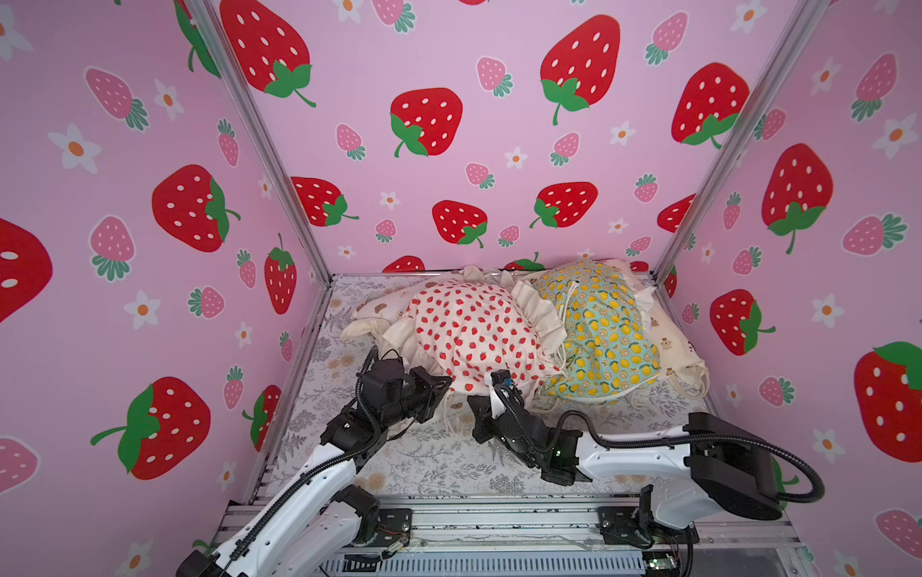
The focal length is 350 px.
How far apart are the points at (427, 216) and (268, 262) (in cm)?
46.7
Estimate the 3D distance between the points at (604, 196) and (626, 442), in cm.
76.7
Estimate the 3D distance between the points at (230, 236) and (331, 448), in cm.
56.2
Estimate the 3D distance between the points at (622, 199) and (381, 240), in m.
0.778
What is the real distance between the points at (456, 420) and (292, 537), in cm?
48.9
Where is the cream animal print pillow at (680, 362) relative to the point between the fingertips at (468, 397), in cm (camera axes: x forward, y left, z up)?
15.3, -56.2, 5.4
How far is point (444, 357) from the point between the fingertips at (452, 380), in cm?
5.8
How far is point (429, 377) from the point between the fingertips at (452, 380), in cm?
6.0
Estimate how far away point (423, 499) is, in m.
0.820
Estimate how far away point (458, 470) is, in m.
0.837
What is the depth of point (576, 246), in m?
1.212
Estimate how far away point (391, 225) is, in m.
1.133
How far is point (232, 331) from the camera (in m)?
0.810
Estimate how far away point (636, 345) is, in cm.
82.0
